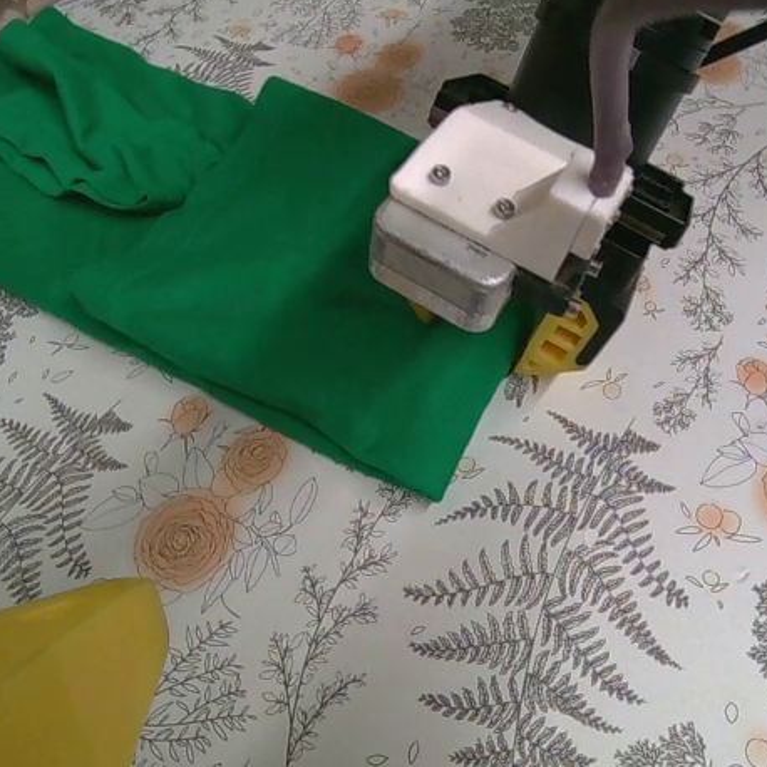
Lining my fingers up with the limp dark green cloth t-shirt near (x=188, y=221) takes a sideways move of 152 millimetres to the left.
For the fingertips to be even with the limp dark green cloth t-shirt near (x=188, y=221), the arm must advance 268 millimetres.
